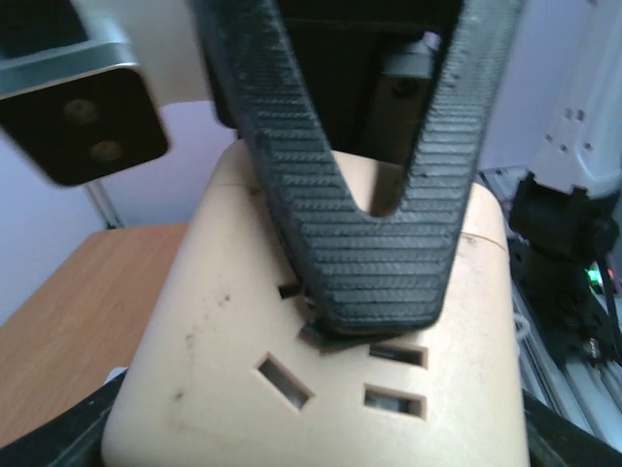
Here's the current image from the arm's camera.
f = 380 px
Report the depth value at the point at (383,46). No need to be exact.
Approximately 11 cm.

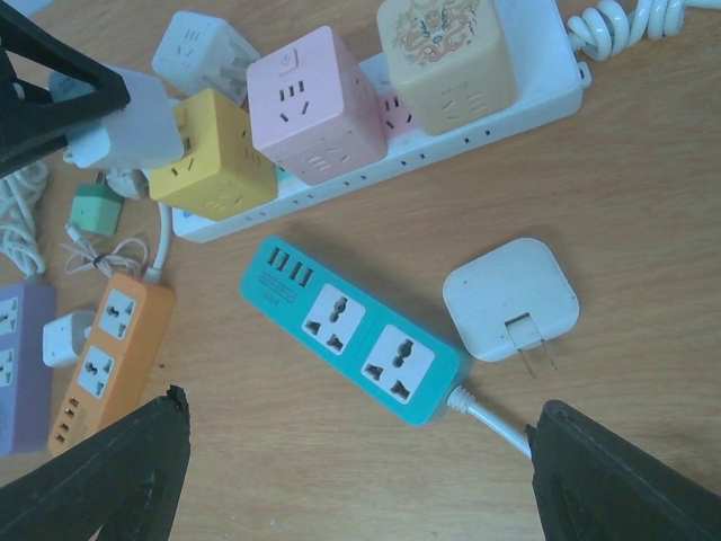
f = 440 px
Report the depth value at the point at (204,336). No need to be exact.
Approximately 35 cm.

